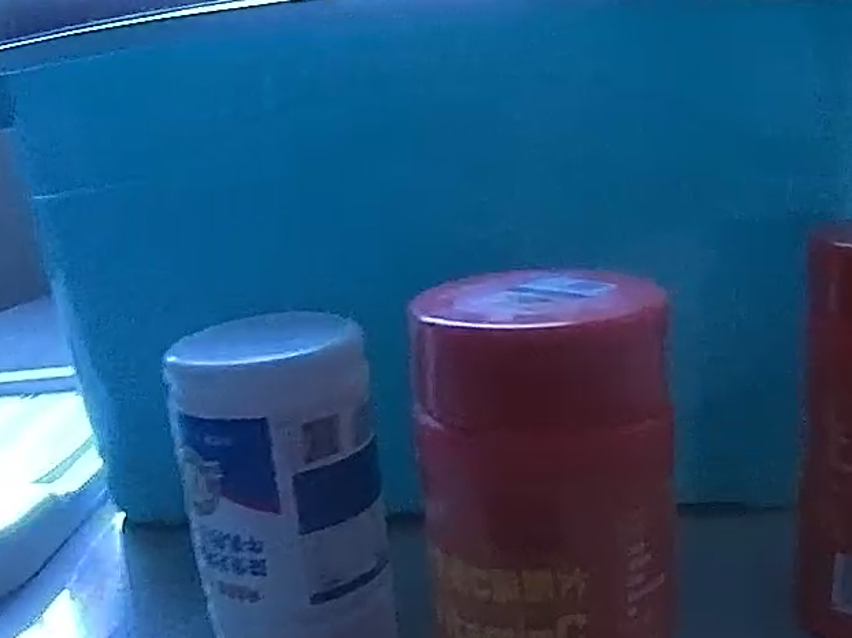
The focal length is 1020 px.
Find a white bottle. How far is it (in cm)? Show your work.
Position in the image: (292, 515)
Opposite edges: (189, 529), (384, 503)
Size in pixels = sqrt((384 - 189)^2 + (529 - 503)^2) = 197 px
True size ≈ 4.7 cm
Distance from the camera = focal length * true size / size in pixels = 1020 * 4.7 / 197 = 24.3 cm
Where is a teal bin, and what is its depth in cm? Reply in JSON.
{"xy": [445, 237], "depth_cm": 29.8}
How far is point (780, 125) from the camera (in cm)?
27.9
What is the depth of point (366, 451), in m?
0.23
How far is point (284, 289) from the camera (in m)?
0.31
